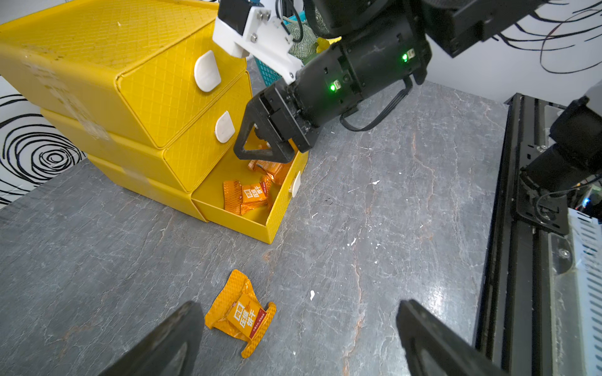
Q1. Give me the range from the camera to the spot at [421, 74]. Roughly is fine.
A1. Approx. 7 inches.

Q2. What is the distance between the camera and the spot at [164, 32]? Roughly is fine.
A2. Approx. 9 inches.

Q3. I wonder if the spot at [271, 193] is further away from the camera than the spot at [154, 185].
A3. Yes.

